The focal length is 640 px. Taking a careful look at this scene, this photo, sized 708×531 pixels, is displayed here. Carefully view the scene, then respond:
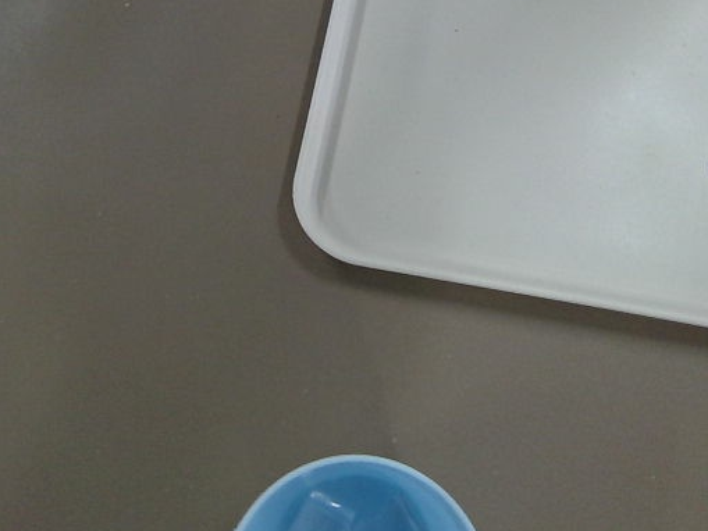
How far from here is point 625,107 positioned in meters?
0.313

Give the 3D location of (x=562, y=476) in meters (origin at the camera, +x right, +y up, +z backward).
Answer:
(0.086, -0.087, -0.271)

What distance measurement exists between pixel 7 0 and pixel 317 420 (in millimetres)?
264

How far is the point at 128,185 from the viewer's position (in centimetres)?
29.8

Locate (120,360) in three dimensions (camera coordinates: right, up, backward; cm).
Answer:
(-10.2, -4.1, -27.8)

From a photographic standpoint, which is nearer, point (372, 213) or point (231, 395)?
point (231, 395)

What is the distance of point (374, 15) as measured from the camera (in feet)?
1.057

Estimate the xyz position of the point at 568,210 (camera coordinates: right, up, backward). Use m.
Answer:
(0.099, 0.025, -0.299)

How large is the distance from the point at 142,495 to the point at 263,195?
0.456 ft

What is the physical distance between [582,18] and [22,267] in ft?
0.971

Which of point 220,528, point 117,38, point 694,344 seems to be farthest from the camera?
point 117,38

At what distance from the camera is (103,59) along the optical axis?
0.314 metres

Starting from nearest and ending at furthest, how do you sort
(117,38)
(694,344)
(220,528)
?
1. (220,528)
2. (694,344)
3. (117,38)

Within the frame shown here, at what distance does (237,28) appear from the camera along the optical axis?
12.58 inches

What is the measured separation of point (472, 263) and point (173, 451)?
152 mm

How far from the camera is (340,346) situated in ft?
0.924

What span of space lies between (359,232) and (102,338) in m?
0.123

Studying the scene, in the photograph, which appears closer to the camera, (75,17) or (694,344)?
(694,344)

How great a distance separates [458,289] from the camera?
0.949 feet

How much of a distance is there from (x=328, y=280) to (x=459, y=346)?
0.211 ft

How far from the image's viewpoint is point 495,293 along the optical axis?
0.289 meters

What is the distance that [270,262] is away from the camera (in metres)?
0.290

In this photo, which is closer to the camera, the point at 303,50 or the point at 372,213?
the point at 372,213
